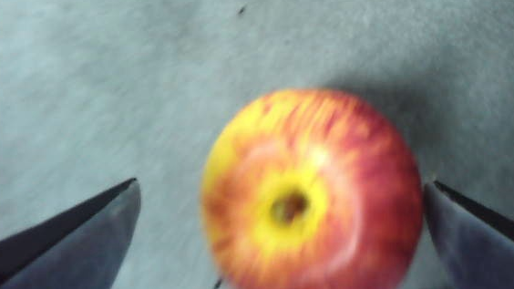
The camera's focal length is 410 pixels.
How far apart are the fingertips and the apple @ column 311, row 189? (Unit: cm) About 2.0 centimeters.
